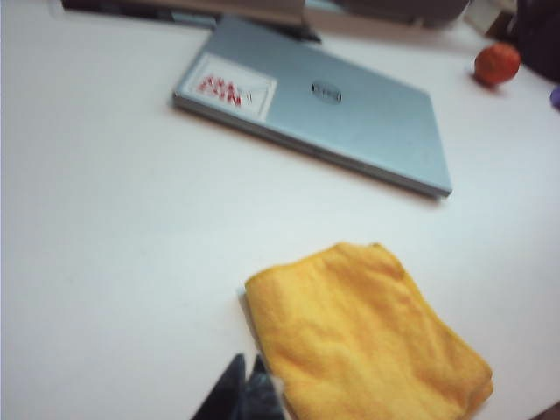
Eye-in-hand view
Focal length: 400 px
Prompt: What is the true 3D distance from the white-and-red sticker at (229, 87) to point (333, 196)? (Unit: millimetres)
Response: 171 millimetres

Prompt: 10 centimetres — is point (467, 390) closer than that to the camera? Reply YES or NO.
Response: NO

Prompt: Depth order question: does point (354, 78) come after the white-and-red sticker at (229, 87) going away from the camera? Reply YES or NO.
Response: YES

